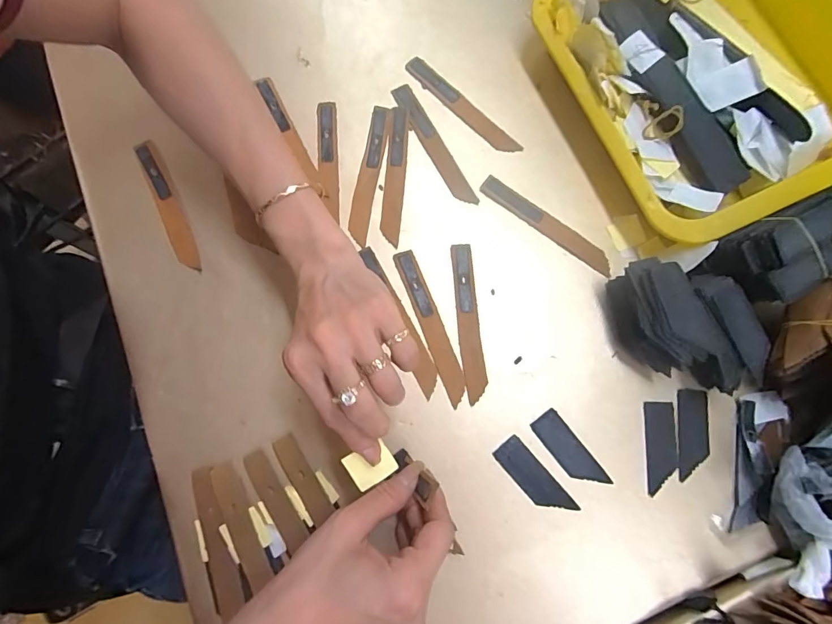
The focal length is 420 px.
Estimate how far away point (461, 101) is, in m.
0.370
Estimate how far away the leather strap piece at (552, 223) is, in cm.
34.7
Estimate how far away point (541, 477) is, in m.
0.303
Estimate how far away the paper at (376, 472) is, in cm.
26.4
